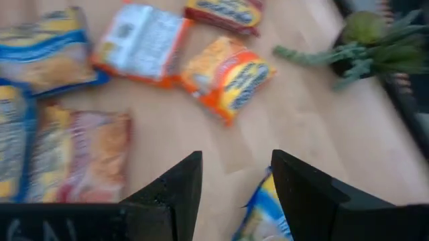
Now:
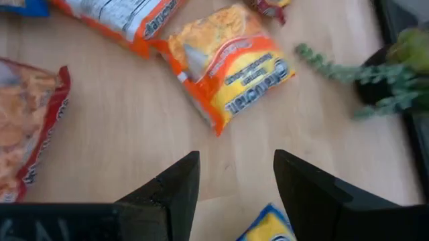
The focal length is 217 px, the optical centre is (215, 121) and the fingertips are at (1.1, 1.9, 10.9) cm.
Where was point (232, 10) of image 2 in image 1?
[219, 41]
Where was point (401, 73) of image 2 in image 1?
[356, 47]
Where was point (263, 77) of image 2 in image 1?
[251, 79]
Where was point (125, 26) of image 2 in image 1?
[153, 73]
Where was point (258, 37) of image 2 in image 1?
[241, 53]
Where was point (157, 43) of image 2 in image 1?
[175, 78]
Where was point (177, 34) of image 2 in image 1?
[186, 68]
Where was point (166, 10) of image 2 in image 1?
[175, 54]
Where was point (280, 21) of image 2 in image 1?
[256, 35]
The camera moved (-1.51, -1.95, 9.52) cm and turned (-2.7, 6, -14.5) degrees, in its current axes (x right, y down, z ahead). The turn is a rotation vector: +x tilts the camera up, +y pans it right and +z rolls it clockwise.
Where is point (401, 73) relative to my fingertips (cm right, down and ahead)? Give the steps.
Same point in image 1: (356, 47)
Lens distortion: small
With the camera's turn undone = (356, 47) rotated by (2.7, -6, 14.5) degrees = (342, 74)
Parallax in x = 342 - 401 = -59 px
Pixels from centre = 342 - 215 = 127 px
Depth = (focal length × move right - pixels from centre × move ahead) / parallax = (217 × (-1.51) - 127 × 9.52) / (-59) = (-327.67 - 1209.04) / (-59) = -1536.71 / (-59) = 26.0 cm
Right of the camera ≈ 22.6 cm
Down from the camera ≈ -5.8 cm
From the fingertips = (right, down, depth) - fingertips = (22.6, -5.8, 26.0) - (1.1, 1.9, 10.9) = (21.5, -7.7, 15.1) cm
Is that point where the fingertips would close? no
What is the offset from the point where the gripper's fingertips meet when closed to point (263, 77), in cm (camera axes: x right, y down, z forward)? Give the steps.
Same point in image 1: (251, 79)
Lens distortion: small
With the camera's turn undone = (251, 79) rotated by (2.7, -6, 14.5) degrees = (239, 77)
Parallax in x = 239 - 263 = -24 px
Pixels from centre = 239 - 215 = 24 px
Depth = (focal length × move right - pixels from centre × move ahead) / parallax = (217 × (-1.51) - 24 × 9.52) / (-24) = (-327.67 - 228.48) / (-24) = -556.15 / (-24) = 23.2 cm
Right of the camera = (x - centre x) × depth / focal length = (263 - 215) × 23.2 / 217 = 5.1 cm
Down from the camera = (y - centre y) × depth / focal length = (77 - 121) × 23.2 / 217 = -4.7 cm
From the fingertips = (right, down, depth) - fingertips = (5.1, -4.7, 23.2) - (1.1, 1.9, 10.9) = (4.0, -6.6, 12.3) cm
Is that point where the fingertips would close? no
